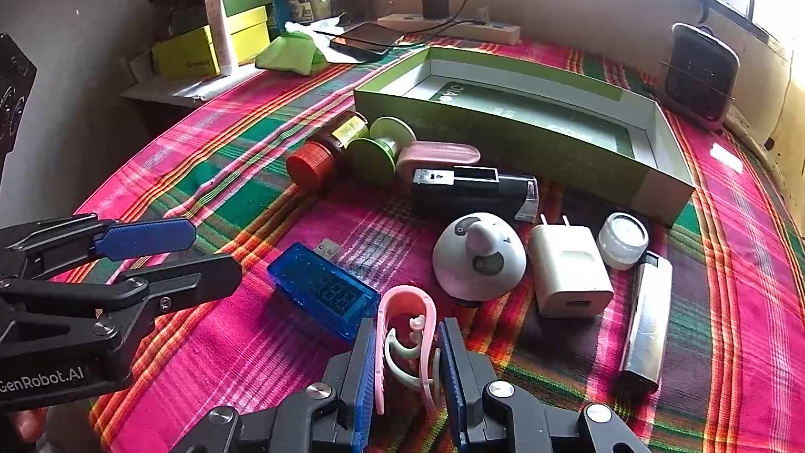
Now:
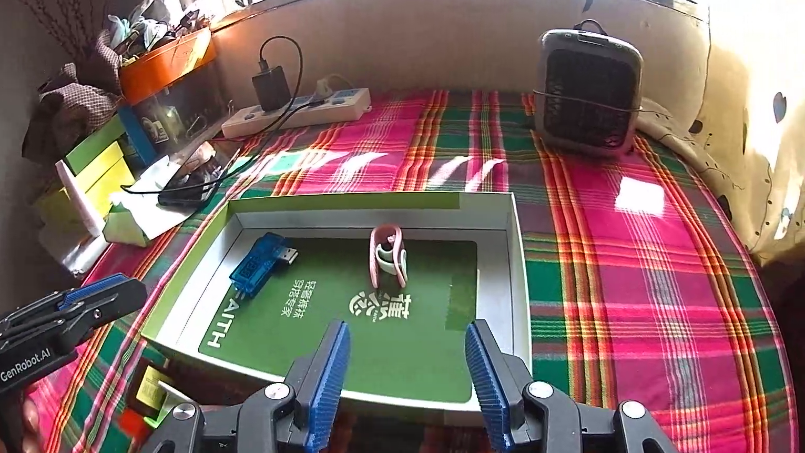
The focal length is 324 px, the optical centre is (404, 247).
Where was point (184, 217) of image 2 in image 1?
[356, 61]
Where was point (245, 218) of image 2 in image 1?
[438, 65]
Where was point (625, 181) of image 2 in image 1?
[716, 146]
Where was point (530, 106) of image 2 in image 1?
[647, 79]
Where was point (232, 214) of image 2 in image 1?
[428, 58]
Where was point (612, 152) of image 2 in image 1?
[708, 124]
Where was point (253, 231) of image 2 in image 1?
[441, 78]
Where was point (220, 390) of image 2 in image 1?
hidden
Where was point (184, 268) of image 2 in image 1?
[394, 68]
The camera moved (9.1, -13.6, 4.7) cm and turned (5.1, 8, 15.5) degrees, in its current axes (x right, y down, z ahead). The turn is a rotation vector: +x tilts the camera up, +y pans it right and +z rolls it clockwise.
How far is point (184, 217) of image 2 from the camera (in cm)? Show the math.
In image 1: (356, 61)
Lens distortion: too large to triangulate
Depth by eye ~ 31.3 cm
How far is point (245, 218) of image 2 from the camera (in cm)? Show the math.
In image 1: (438, 65)
Lens distortion: too large to triangulate
Depth by eye ~ 27.3 cm
